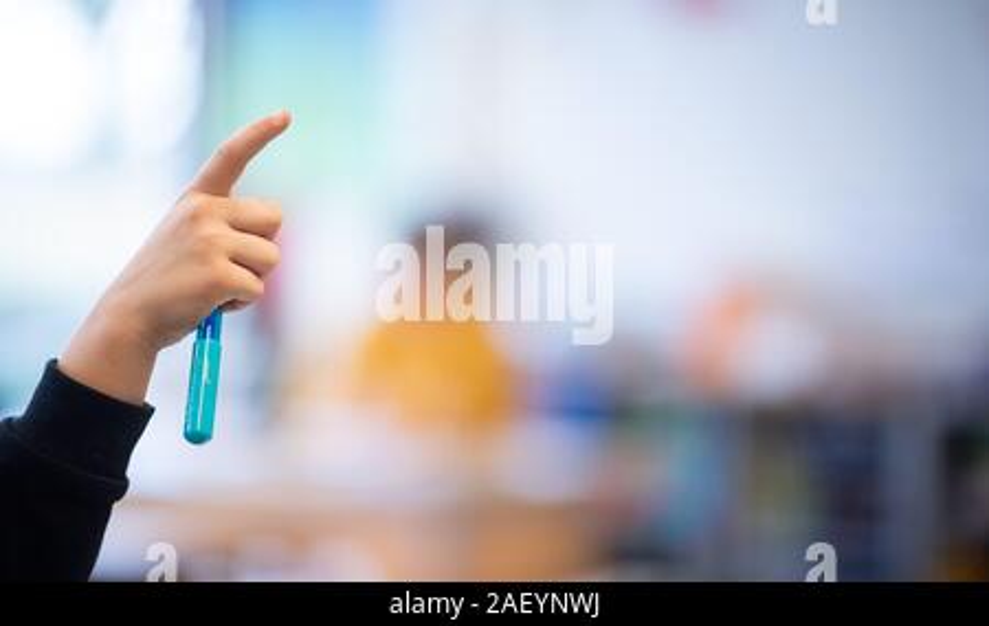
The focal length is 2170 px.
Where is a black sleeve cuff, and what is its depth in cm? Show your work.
Position in the image: (82, 425)
Endpoints: (29, 405), (135, 444)
Size in pixels = √((135 − 29)² + (444 − 405)²) = 113 px
Real size ≈ 6.0 cm
Depth = focal length × real size / size in pixels = 2170 × 6.0 / 113 = 115.2 cm
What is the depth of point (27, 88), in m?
1.297
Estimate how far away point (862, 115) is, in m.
1.302
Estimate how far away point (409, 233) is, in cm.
128.8
